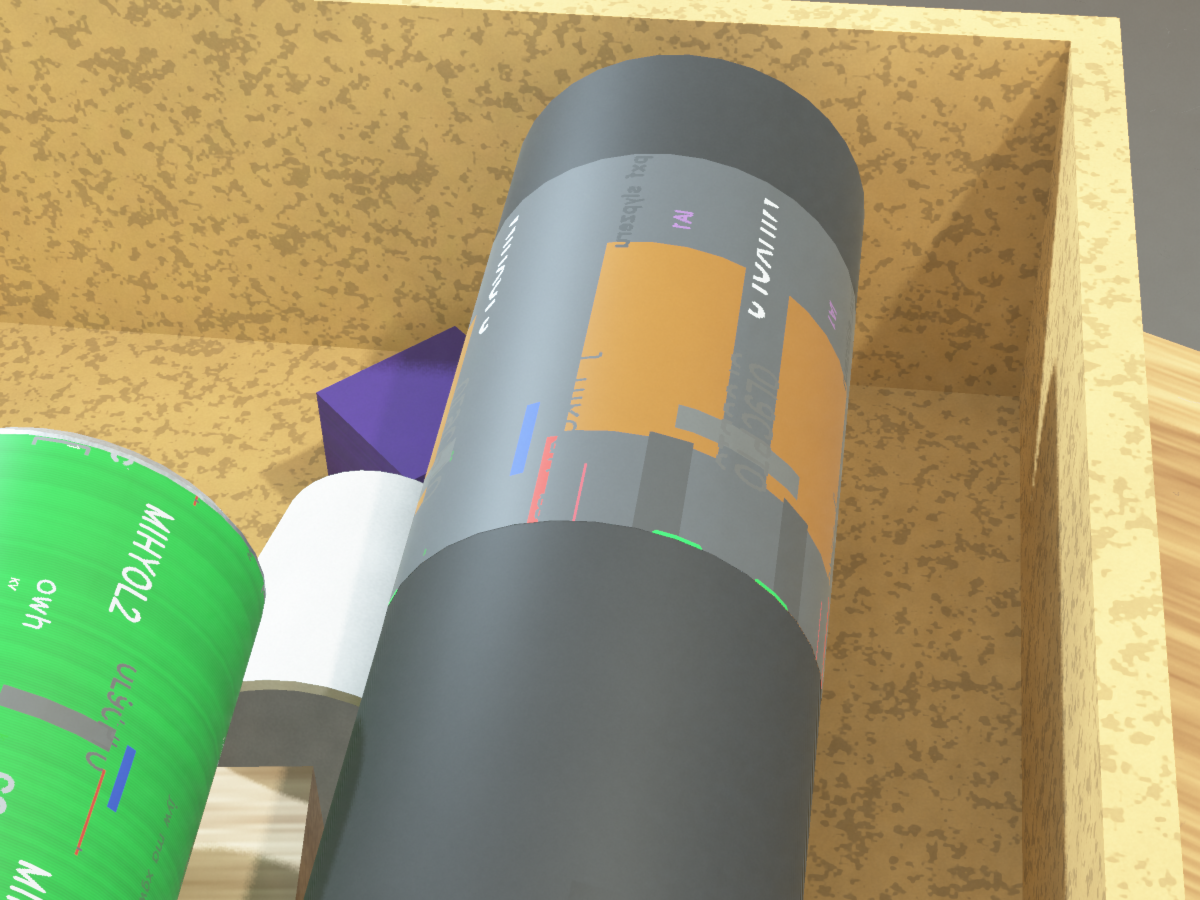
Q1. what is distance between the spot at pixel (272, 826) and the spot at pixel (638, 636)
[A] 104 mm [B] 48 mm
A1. [A]

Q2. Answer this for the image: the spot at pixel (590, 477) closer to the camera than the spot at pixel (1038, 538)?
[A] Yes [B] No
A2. [A]

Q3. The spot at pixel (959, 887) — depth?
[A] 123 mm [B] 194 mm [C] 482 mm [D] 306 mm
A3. [C]

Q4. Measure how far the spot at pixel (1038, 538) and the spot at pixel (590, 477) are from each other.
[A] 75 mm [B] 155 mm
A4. [B]

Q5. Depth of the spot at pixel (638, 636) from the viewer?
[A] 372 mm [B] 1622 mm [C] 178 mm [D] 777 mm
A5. [A]

